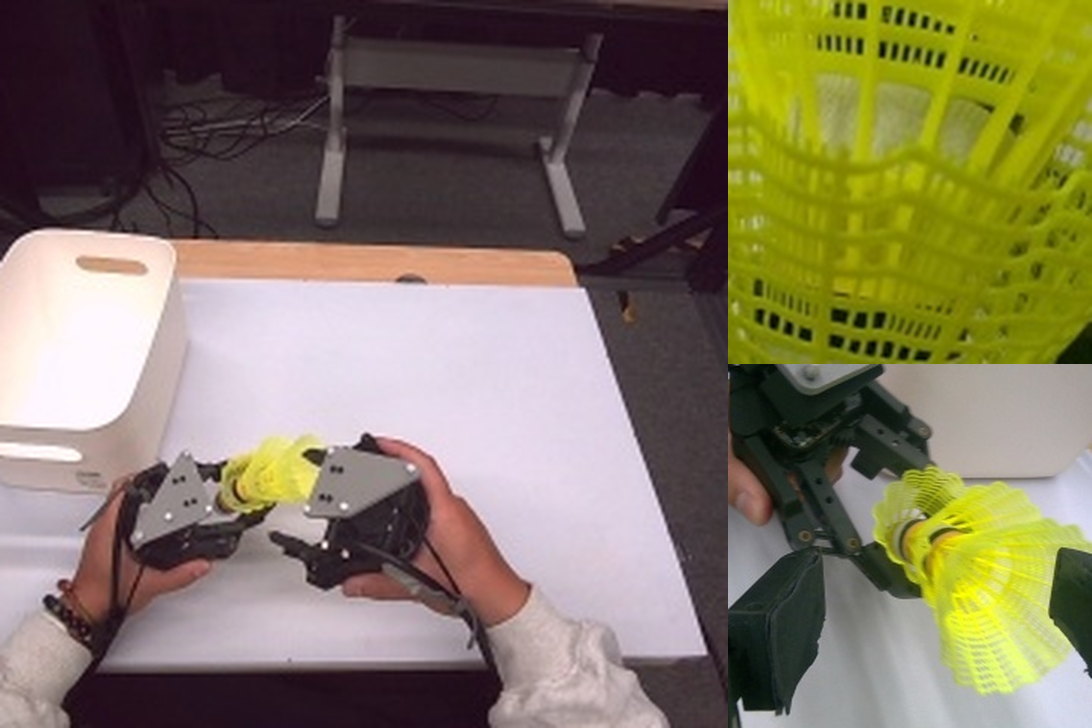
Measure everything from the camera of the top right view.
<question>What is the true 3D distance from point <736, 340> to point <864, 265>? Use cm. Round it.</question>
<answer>The real-world distance between point <736, 340> and point <864, 265> is approximately 2 centimeters.</answer>
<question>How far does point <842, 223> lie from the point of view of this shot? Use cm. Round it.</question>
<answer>The camera sees point <842, 223> at a depth of 6 centimeters.</answer>
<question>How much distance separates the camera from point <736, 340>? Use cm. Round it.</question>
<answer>In this image, the depth of point <736, 340> is roughly 7 centimeters.</answer>
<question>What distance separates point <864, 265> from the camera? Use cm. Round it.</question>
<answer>Point <864, 265> is at a depth of 6 centimeters.</answer>
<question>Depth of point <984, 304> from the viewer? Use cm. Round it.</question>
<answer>The camera is separated from point <984, 304> by 7 centimeters.</answer>
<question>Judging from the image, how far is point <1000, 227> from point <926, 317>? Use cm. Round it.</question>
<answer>Point <1000, 227> and point <926, 317> sit about 1 centimeter from each other.</answer>
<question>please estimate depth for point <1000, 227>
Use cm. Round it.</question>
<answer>The image puts point <1000, 227> at a depth of 6 centimeters.</answer>
